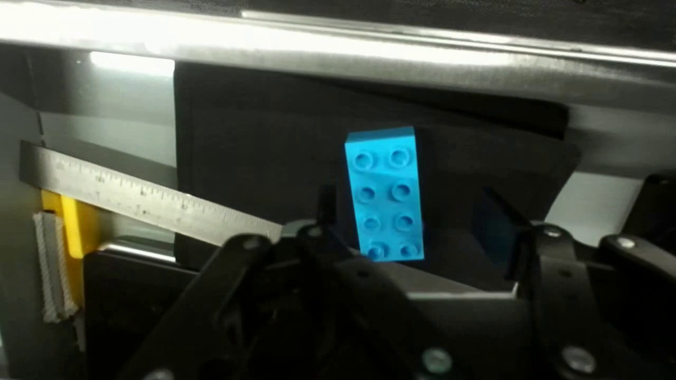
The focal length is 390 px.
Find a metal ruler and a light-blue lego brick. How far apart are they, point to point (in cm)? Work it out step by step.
Metal ruler: at (131, 195), depth ≈ 23.0 cm
Light-blue lego brick: at (388, 203), depth ≈ 19.6 cm
Gap across the image ≈ 14.9 cm
Depth gap = 23.0 − 19.6 = 3.4 cm
Total distance = √(gap across the image² + depth gap²) = √(14.9² + 3.4²) = 15.3 cm
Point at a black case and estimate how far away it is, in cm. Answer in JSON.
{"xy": [253, 131], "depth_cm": 21.5}
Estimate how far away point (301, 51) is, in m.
0.147
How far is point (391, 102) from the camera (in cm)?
20.0
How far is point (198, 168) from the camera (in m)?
0.227
